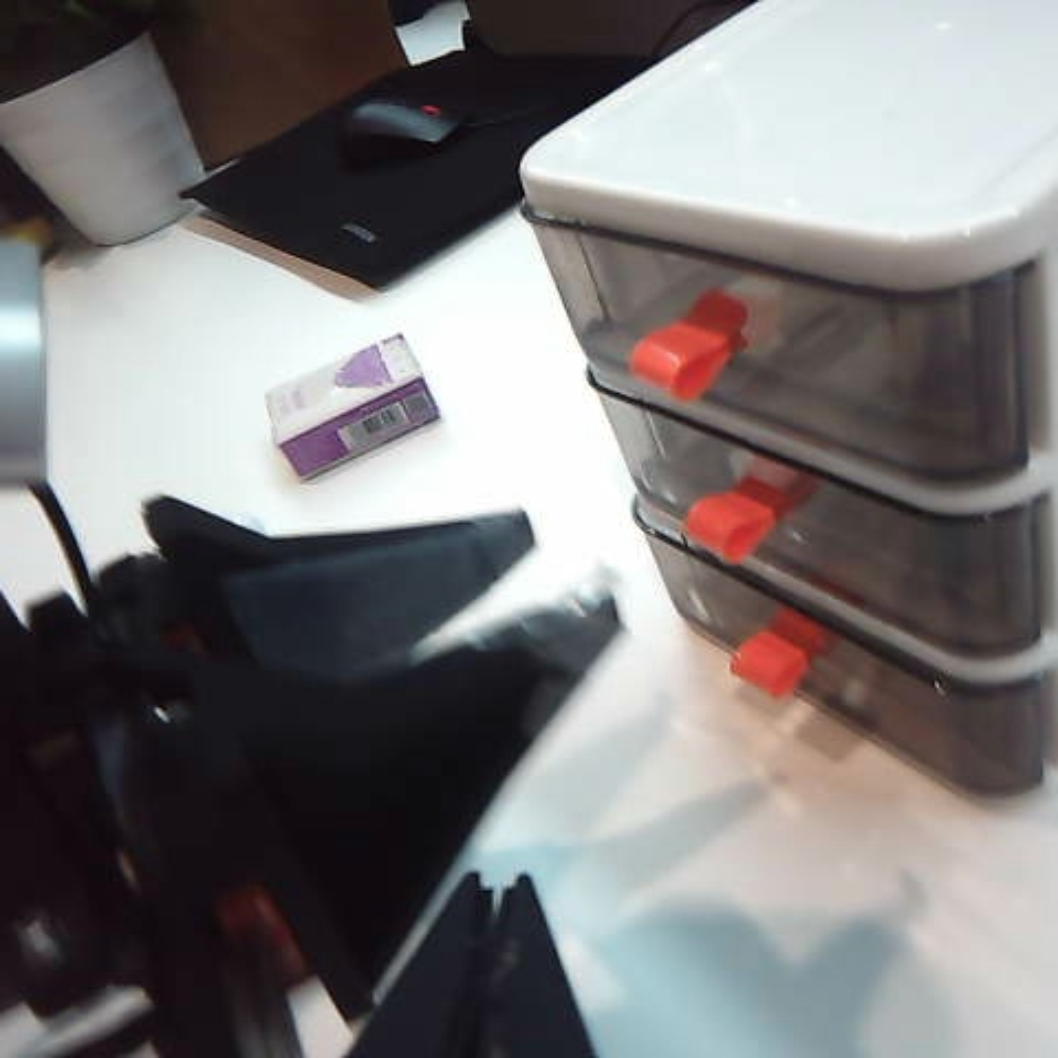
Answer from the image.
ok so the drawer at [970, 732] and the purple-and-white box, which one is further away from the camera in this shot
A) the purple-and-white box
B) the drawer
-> A
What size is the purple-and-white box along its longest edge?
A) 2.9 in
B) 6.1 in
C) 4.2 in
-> A
